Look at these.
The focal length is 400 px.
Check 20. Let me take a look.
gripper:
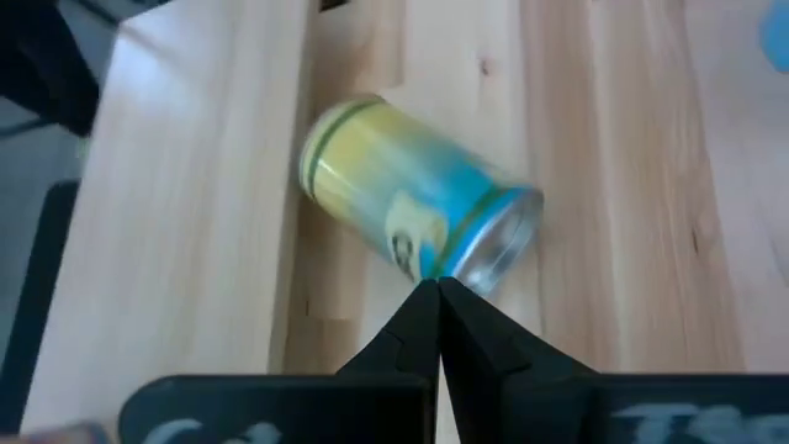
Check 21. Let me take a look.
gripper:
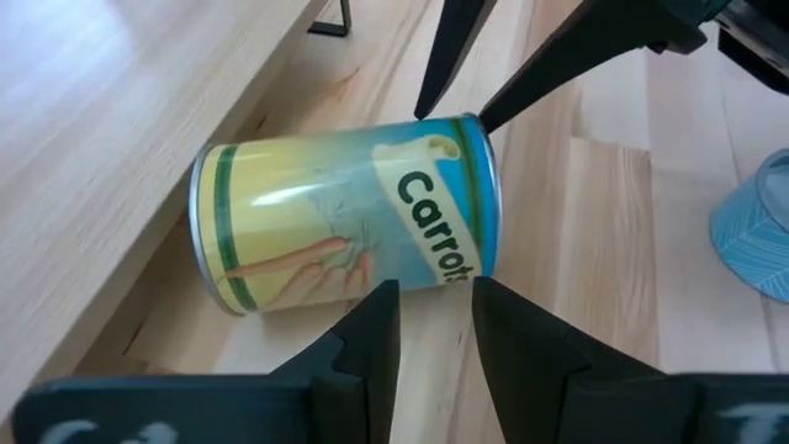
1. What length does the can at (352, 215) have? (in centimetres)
About 9.9cm.
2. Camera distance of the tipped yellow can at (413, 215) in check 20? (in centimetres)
It's 16.9cm away.
